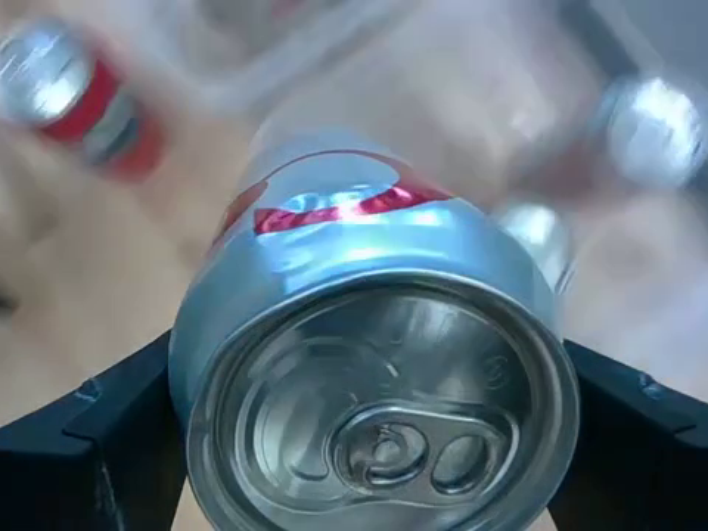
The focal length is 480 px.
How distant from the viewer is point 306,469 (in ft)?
0.25

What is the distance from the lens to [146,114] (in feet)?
0.99

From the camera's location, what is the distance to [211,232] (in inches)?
14.03

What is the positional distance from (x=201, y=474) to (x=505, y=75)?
1.277 feet

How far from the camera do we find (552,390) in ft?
0.26

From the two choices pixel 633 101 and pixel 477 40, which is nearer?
pixel 633 101

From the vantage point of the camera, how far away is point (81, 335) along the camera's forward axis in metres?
0.34

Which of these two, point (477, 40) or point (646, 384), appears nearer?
point (646, 384)

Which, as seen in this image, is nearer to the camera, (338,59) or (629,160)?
(629,160)

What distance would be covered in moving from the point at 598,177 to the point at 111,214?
0.33m

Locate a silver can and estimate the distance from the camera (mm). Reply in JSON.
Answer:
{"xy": [379, 354], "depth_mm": 74}

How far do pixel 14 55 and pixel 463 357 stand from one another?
27.5cm

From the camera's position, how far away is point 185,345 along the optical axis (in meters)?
0.07

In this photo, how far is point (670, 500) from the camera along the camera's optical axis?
0.217 feet

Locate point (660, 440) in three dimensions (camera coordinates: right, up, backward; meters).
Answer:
(0.041, -0.023, -0.067)

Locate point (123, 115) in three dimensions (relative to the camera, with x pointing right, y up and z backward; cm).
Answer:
(-13.5, 8.8, -27.0)

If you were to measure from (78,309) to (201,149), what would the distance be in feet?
0.50

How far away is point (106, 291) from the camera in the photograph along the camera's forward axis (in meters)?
0.35
